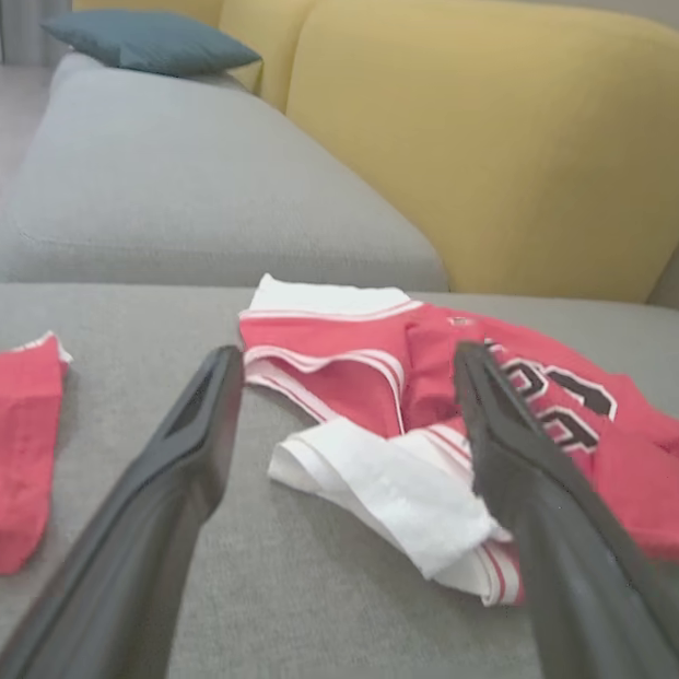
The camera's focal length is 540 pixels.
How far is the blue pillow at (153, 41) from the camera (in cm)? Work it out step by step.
True size ≈ 63.3 cm
Edges: (45, 30), (257, 53)
Apparent size = √((257 − 45)² + (53 − 30)²) = 213 px
Depth = focal length × true size ÷ apparent size = 540 × 63.3 ÷ 213 = 160.5 cm
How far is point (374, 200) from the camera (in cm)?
88.0
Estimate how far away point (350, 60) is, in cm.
117.2
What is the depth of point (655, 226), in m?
0.740
